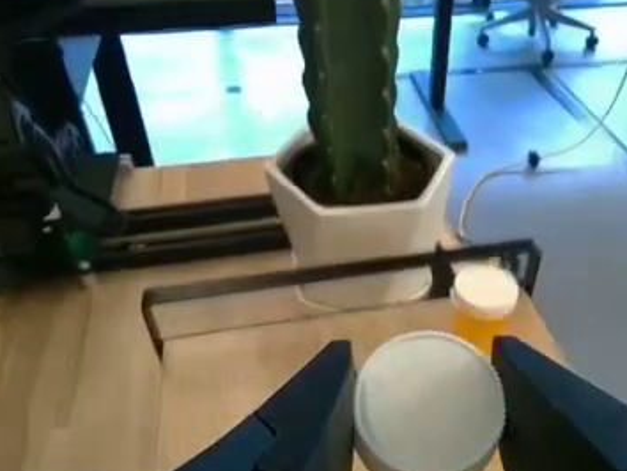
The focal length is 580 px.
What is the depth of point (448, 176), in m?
0.439
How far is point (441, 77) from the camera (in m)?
2.560
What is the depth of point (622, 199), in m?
2.140
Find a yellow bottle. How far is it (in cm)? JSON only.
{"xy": [486, 289], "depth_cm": 23.7}
